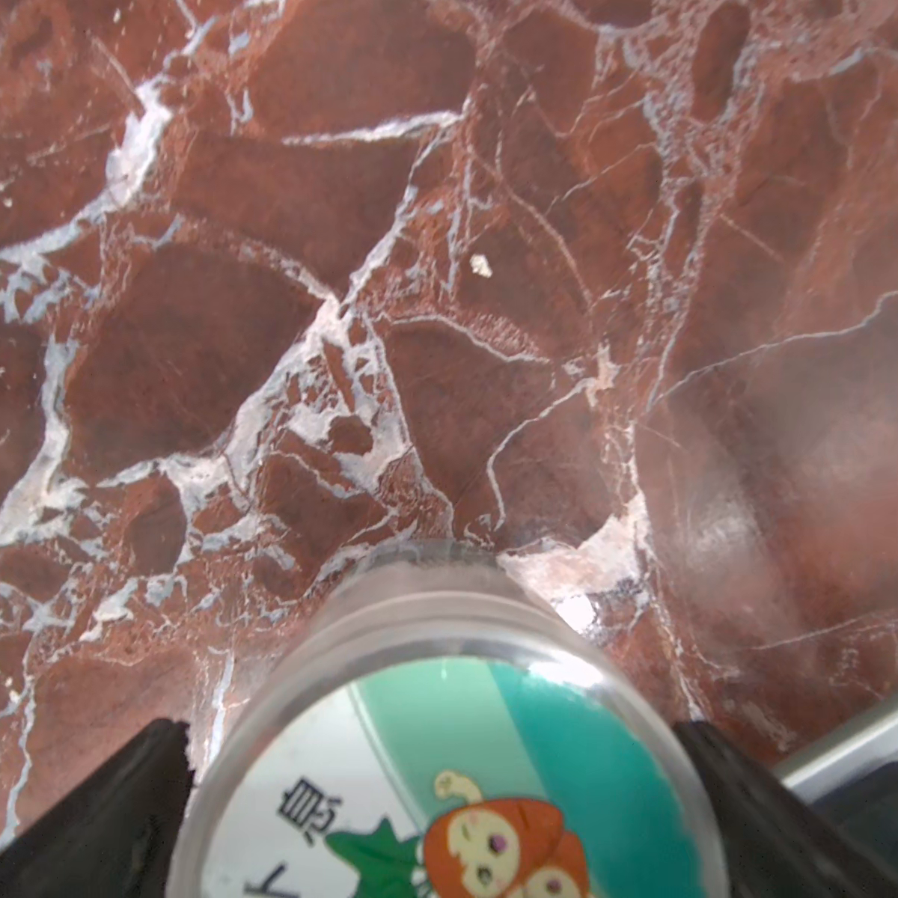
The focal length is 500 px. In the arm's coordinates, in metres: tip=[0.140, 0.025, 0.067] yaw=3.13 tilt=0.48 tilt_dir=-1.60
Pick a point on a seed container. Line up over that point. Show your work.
Seed container: at (447, 777)
Spot straight below the gripper: (429, 741)
Gap right in the picture ≈ 0.002 m
Gap up in the picture ≈ 0.009 m, after correcting for the viewing angle (in raw pixels, the point is below the landing spot)
Picture right, in the arm's axes = (cos(yaw), sin(yaw)) = (cos(3.13), sin(3.13)) = (-1.000, 0.012)
Picture up, in the arm's axes = (-sin(yaw), cos(yaw)) = (-0.012, -1.000)
Move = gap right × picture right + gap up × picture up = 0.002 × (-1.000, 0.012) + 0.009 × (-0.012, -1.000) = (-0.002, -0.009) m
Target = tip + move = (0.140, 0.025) + (-0.002, -0.009) = (0.138, 0.016) m
Distance to move = √((-0.002)² + (-0.009)²) = 0.009 m
Lined up to begin with (within 0.02 m)? 0.009 < 0.02, so yes
